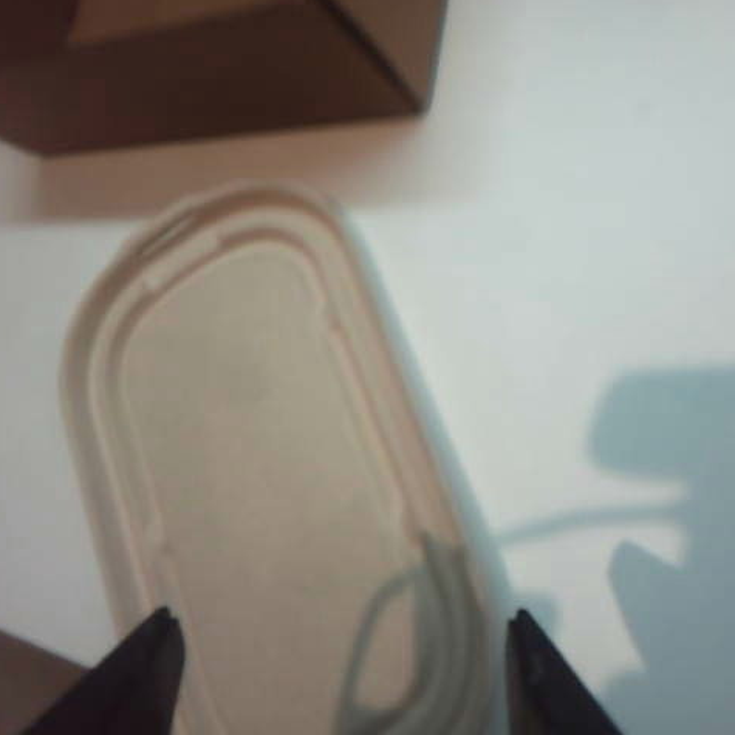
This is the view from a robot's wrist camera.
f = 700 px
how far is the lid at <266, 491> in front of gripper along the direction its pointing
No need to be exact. 10 cm
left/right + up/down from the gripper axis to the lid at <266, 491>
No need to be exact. left by 4 cm / down by 7 cm
